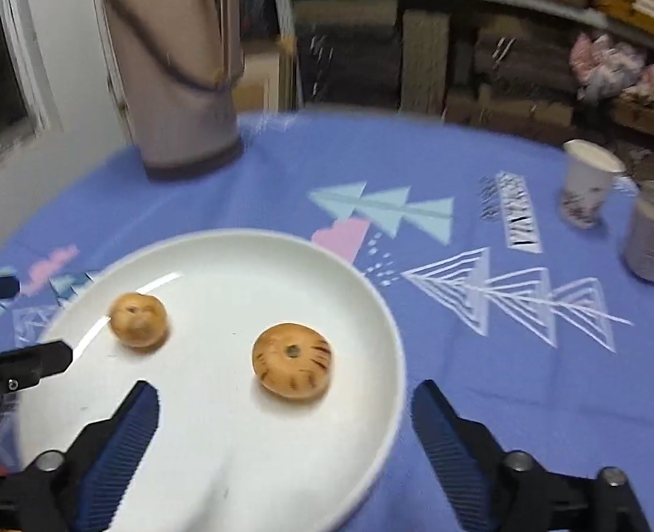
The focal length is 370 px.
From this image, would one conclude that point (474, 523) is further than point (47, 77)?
No

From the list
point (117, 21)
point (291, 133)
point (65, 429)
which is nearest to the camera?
point (65, 429)

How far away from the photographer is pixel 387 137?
0.540 metres

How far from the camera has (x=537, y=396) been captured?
20.9 centimetres

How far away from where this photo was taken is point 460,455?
0.079 meters

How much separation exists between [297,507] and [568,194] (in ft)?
1.341

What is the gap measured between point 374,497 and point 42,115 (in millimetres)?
1596

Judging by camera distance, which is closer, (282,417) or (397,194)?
(282,417)

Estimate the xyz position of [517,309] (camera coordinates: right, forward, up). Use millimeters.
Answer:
(155, 269, -32)

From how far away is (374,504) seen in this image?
0.548 ft

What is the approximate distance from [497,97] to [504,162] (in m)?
0.836

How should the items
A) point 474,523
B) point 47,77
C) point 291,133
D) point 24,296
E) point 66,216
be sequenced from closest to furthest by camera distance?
point 474,523 → point 24,296 → point 66,216 → point 291,133 → point 47,77

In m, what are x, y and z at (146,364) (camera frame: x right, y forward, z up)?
(-0.128, 0.234, -0.070)

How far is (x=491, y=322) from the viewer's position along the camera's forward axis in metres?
0.262

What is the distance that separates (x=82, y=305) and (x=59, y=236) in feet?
0.738

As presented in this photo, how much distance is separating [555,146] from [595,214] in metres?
0.961

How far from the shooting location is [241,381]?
223 mm

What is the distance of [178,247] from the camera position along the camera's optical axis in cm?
29.1

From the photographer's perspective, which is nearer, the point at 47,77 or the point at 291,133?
the point at 291,133

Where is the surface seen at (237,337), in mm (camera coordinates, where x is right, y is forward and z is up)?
(-62, 251, -50)

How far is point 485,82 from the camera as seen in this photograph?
110.0cm

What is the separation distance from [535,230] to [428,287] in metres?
0.163

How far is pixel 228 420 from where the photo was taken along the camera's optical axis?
0.660ft
